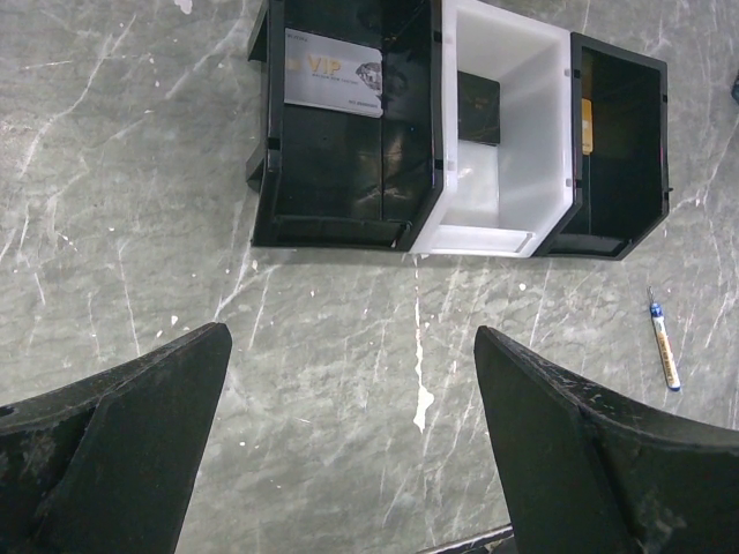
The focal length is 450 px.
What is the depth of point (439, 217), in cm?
33.0
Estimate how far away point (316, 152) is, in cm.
35.1
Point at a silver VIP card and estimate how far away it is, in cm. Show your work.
Location: (331, 74)
Endpoints: (328, 107), (339, 41)
Apparent size = √((339 − 328)² + (107 − 41)²) = 67 px
True size ≈ 5.4 cm
Depth = focal length × true size ÷ apparent size = 450 × 5.4 ÷ 67 = 36.3 cm
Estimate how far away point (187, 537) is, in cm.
31.1
